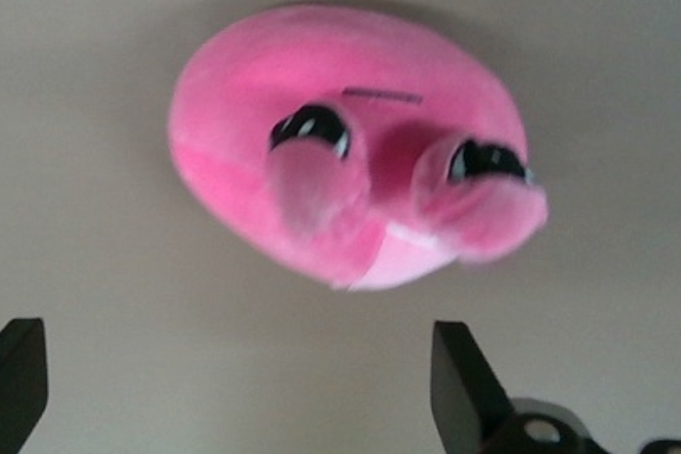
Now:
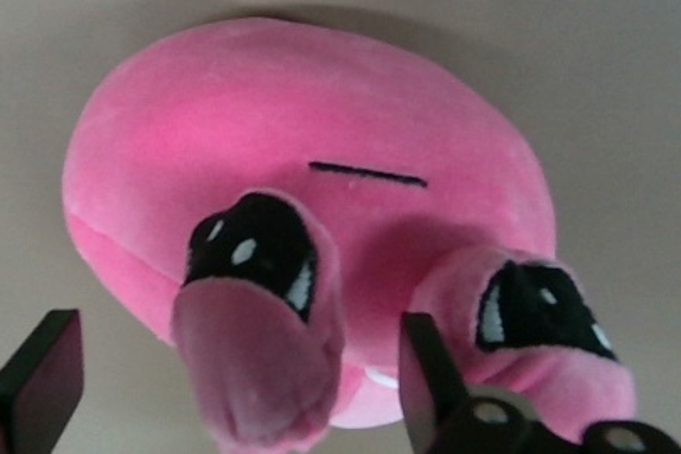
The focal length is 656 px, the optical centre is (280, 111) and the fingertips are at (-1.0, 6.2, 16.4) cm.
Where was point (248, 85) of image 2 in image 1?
[300, 44]
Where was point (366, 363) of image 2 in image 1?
[386, 218]
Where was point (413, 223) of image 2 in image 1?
[413, 124]
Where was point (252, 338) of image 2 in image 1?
[314, 167]
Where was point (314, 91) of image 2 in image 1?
[344, 45]
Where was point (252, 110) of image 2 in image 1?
[303, 59]
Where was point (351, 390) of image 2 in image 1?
[378, 242]
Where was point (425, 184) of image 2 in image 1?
[420, 101]
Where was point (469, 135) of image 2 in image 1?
[451, 72]
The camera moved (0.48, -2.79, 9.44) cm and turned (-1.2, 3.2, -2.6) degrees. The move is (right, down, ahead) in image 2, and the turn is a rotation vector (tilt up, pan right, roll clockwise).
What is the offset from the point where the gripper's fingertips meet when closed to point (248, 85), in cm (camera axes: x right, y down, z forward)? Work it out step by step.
Match in image 1: (300, 44)
Lens distortion: small
Corrected for the turn = (300, 44) rotated by (1.2, -3.2, 2.6) degrees = (267, 30)
Shift in y = 30 - 85 = -55 px
Pixels from centre = 30 - 111 = -81 px
Depth = (focal length * move down - pixels from centre * move ahead) / shift = (656 * (-2.79) - (-81) * 9.44) / (-55) = (-1830.24 - (-764.64)) / (-55) = -1065.6 / (-55) = 19.4 cm
Right of the camera = (x - centre x) * depth / focal length = (248 - 280) * 19.4 / 656 = -0.9 cm
Down from the camera = (y - centre y) * depth / focal length = (85 - 111) * 19.4 / 656 = -0.8 cm
From the fingertips = (right, down, depth) - fingertips = (-0.9, -0.8, 19.4) - (-1.0, 6.2, 16.4) = (0.1, -7.0, 3.0) cm
Would the fingertips close on that exact spot? no
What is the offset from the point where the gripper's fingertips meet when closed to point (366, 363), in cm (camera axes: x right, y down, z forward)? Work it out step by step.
Match in image 1: (386, 218)
Lens distortion: small
Corrected for the turn = (386, 218) rotated by (1.2, -3.2, 2.6) degrees = (344, 207)
Shift in y = 207 - 363 = -156 px
Pixels from centre = 207 - 111 = 96 px
Depth = (focal length * move down - pixels from centre * move ahead) / shift = (656 * (-2.79) - 96 * 9.44) / (-156) = (-1830.24 - 906.24) / (-156) = -2736.48 / (-156) = 17.5 cm
Right of the camera = (x - centre x) * depth / focal length = (366 - 280) * 17.5 / 656 = 2.3 cm
Down from the camera = (y - centre y) * depth / focal length = (363 - 111) * 17.5 / 656 = 6.7 cm
From the fingertips = (right, down, depth) - fingertips = (2.3, 6.7, 17.5) - (-1.0, 6.2, 16.4) = (3.3, 0.5, 1.1) cm
Would the fingertips close on that exact spot? maybe
